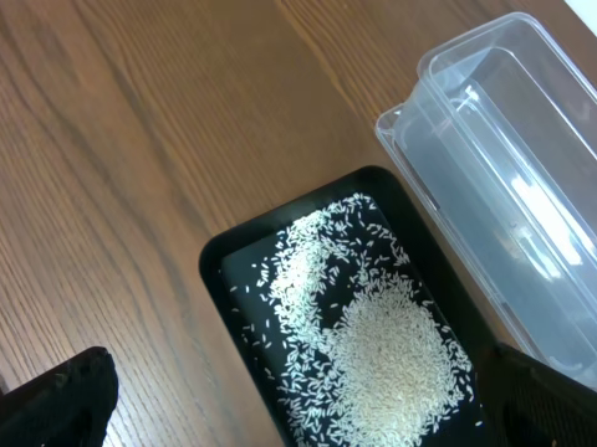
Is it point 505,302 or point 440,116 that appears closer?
point 440,116

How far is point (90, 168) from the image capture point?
1.150 ft

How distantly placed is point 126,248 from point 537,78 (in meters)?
0.393

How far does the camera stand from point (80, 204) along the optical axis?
34.0cm

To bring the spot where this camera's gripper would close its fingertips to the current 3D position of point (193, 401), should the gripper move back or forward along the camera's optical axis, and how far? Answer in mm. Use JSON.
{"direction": "forward", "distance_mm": 216}

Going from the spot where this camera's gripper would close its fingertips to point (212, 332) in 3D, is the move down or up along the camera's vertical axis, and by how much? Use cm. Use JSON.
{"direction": "down", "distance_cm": 5.5}

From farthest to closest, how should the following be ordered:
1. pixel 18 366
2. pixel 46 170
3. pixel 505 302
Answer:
pixel 505 302 > pixel 46 170 > pixel 18 366

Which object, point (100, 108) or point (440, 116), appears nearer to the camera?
point (440, 116)

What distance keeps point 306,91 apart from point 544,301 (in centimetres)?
28.8

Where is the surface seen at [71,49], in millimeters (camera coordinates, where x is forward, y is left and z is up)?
(381, 218, 167)

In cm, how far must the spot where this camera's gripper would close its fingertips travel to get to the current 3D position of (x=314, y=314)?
25.4

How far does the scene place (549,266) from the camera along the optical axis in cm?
30.4

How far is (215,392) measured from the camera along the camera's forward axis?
0.315m

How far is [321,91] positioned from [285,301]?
0.216 metres

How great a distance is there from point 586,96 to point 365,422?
33.1cm

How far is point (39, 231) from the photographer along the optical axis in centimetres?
32.8

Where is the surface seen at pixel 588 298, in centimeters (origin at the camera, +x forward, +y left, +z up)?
(28.9, -20.8, -5.4)

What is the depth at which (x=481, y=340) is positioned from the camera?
0.345 metres

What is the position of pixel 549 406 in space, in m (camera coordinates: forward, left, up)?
(0.069, -0.043, -0.031)

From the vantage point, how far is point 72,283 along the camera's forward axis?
32.1 cm

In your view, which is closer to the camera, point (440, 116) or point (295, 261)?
point (440, 116)

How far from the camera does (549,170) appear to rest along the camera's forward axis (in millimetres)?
401

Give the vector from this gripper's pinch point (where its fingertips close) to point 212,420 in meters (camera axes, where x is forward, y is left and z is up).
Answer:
(0.214, 0.065, -0.118)

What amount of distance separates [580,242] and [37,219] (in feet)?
1.657

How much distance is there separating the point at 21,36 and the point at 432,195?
42.1cm

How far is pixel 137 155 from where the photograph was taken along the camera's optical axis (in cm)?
36.1

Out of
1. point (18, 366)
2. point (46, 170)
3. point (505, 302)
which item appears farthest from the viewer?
point (505, 302)
